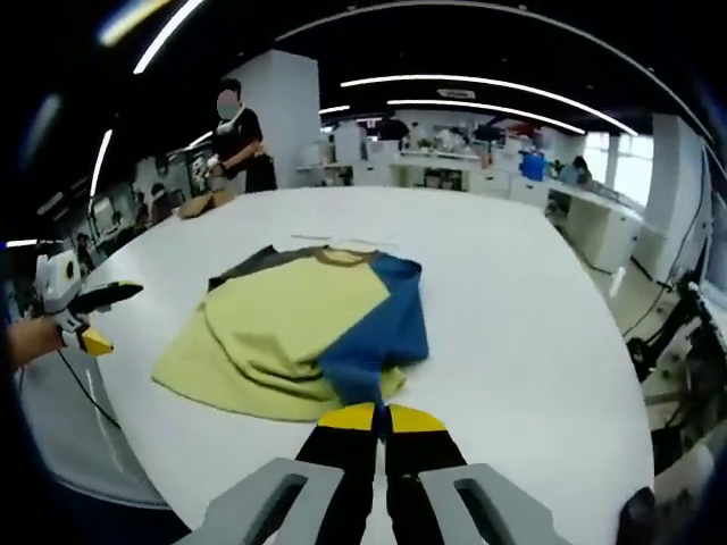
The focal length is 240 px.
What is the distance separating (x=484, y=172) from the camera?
1864mm

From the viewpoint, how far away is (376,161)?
218.9cm

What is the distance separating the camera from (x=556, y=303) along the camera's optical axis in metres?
0.320

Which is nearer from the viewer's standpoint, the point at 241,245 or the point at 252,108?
the point at 241,245

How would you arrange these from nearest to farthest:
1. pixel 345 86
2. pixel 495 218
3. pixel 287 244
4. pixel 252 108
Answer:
pixel 287 244 < pixel 495 218 < pixel 252 108 < pixel 345 86

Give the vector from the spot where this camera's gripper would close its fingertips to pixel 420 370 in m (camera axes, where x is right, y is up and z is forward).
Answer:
(0.038, -0.031, 0.120)

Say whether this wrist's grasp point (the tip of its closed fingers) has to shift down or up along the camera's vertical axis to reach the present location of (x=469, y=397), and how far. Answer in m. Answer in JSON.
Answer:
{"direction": "down", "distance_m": 0.048}

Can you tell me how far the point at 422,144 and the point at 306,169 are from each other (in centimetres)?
323.3

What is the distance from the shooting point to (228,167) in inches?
50.33

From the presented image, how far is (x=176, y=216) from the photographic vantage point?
116.7 cm

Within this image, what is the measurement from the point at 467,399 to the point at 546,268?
0.377 m

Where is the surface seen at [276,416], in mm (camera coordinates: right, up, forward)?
(-96, -123, 199)

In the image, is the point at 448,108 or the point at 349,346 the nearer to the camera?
the point at 349,346

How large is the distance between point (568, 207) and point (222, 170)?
13.378 feet

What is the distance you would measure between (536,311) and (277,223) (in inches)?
28.29

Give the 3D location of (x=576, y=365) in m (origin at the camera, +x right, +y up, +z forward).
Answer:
(0.244, -0.090, 0.206)

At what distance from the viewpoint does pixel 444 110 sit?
4.093 metres

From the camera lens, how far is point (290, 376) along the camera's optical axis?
0.228 metres

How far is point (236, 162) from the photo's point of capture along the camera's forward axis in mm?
1301

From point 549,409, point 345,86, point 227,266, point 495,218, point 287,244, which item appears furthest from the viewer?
point 345,86

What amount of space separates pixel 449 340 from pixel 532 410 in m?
0.134

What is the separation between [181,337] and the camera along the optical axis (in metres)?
0.283

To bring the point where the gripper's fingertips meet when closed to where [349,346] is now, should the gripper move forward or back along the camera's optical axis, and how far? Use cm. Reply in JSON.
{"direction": "forward", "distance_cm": 11.3}

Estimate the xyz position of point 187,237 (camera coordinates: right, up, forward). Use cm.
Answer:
(-72.3, 20.6, 71.3)

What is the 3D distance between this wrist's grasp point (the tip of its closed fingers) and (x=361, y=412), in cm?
3.9

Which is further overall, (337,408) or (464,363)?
(464,363)

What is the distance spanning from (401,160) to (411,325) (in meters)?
2.443
